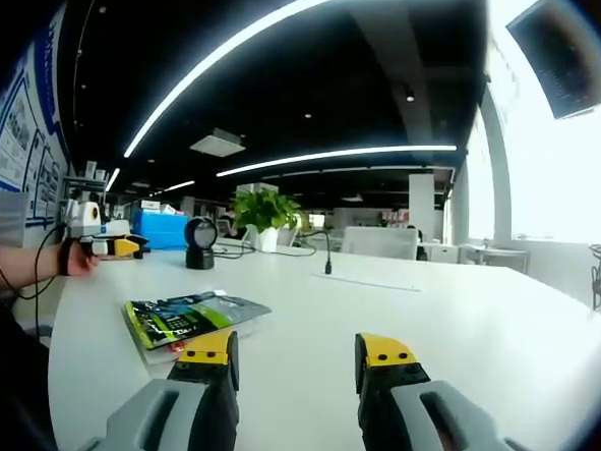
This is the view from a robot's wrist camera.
> What depth would a depth sensor at the camera report for the white table located at x=425, y=316, in meters? Use a full sentence.
The camera is separated from the white table located at x=425, y=316 by 0.268 m.
> i need the depth for the scanner located at x=200, y=244
Answer in meters. Tell me briefly.
The depth of the scanner located at x=200, y=244 is 0.519 m.
> I need to know which is nearer the camera, the potted plant located at x=264, y=219 or the blue box located at x=161, y=229. Use a full sentence.
Of the potted plant located at x=264, y=219 and the blue box located at x=161, y=229, the shallower in depth is the blue box.
> I want to know how far the pack located at x=193, y=318 is from the camera. Answer in meters. Use a full sentence.
The pack located at x=193, y=318 has a depth from the camera of 0.193 m.
> How far do you reckon the blue box located at x=161, y=229 is from the scanner located at x=200, y=244, in meters? Use a full sentence.
A straight line from the blue box located at x=161, y=229 to the scanner located at x=200, y=244 would be 0.360 m long.
> Tell me how far it is between the pack located at x=193, y=318 and the white table located at x=425, y=316. Answer in meters. Use a full sentence.
Going straight from the pack located at x=193, y=318 to the white table located at x=425, y=316 covers 0.315 m.
> how far is the surface at x=469, y=288 from the potted plant located at x=264, y=219 in real life
Answer in meters. Use a full sentence.
Measured in 3D, the distance from the potted plant located at x=264, y=219 to the surface at x=469, y=288 is 0.860 m.
